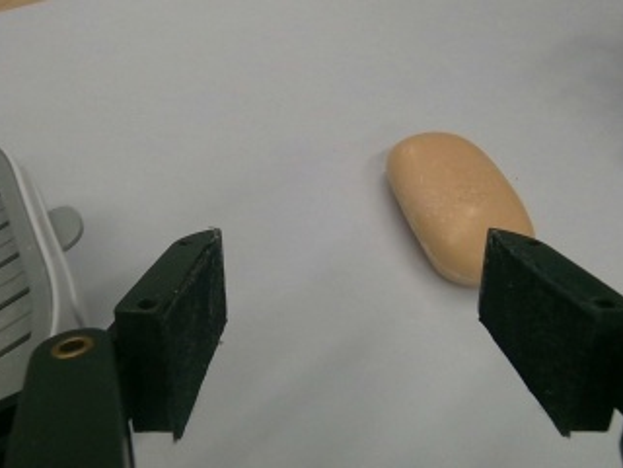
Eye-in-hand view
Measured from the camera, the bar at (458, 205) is 0.197 m away.
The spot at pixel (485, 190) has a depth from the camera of 0.202 m.
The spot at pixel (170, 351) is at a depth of 0.069 m.
